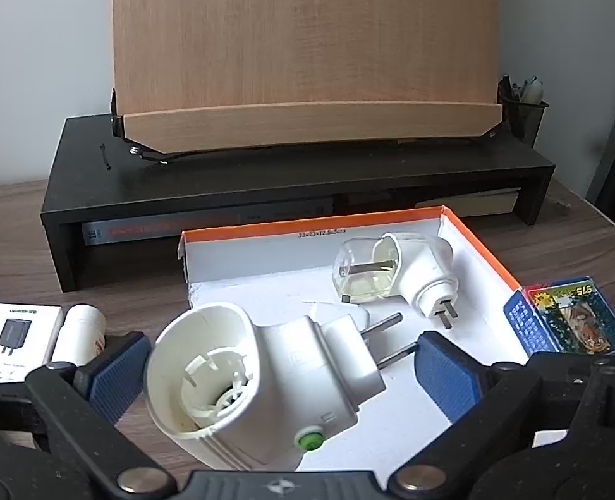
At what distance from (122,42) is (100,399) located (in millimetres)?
320

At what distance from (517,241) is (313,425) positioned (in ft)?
1.339

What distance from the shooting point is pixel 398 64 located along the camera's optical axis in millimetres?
417

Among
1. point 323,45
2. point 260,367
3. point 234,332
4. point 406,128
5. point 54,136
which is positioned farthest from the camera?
point 54,136

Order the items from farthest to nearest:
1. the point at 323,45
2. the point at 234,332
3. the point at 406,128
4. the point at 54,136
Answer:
the point at 54,136
the point at 406,128
the point at 323,45
the point at 234,332

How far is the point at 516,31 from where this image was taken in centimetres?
58.9

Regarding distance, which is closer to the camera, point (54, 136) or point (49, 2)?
point (49, 2)

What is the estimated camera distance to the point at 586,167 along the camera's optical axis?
824 millimetres

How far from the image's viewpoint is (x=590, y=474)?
0.056 meters

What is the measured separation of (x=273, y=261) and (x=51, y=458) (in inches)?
12.43

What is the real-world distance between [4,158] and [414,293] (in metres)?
0.461

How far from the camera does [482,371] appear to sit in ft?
0.343

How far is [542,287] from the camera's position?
0.203 meters

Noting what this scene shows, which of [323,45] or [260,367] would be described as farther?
[323,45]

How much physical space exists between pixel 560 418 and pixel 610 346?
0.126 m

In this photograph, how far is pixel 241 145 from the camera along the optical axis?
0.381m

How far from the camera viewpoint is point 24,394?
85 mm

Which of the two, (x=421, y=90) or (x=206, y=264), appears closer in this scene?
(x=206, y=264)

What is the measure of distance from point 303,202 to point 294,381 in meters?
0.313

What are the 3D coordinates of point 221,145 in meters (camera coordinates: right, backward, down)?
(-0.070, -0.375, -0.086)

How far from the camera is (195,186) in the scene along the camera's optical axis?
0.345 metres

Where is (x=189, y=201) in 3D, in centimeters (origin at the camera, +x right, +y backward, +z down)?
(-8.6, -33.5, -3.5)

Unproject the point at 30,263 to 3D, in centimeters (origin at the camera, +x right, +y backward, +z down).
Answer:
(-24.3, -36.3, 1.4)
